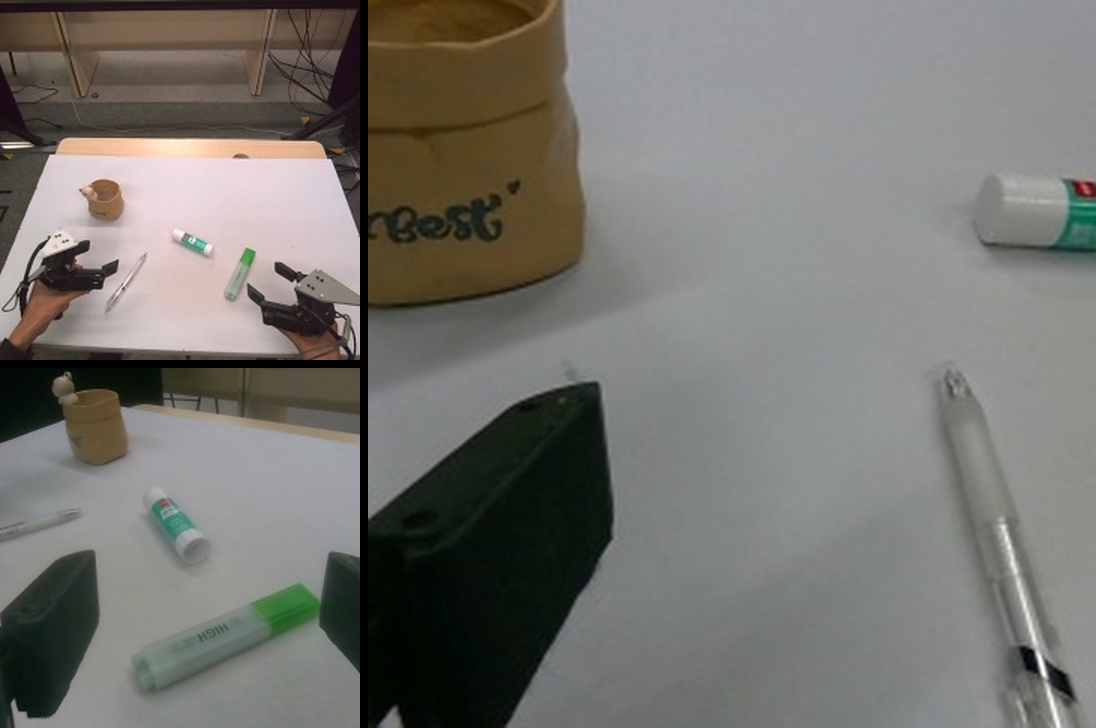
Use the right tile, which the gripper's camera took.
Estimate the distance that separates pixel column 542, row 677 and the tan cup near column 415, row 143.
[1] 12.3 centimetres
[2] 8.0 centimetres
[1]
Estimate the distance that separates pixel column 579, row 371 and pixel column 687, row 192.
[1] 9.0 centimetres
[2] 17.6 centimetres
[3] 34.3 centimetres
[1]
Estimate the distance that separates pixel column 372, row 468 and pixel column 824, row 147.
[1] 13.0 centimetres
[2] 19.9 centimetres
[2]
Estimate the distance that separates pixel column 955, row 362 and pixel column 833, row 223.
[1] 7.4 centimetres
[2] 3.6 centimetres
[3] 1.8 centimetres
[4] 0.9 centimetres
[1]
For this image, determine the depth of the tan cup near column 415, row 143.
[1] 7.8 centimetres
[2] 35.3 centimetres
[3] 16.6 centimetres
[3]
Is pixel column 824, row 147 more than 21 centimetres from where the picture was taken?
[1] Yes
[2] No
[1]
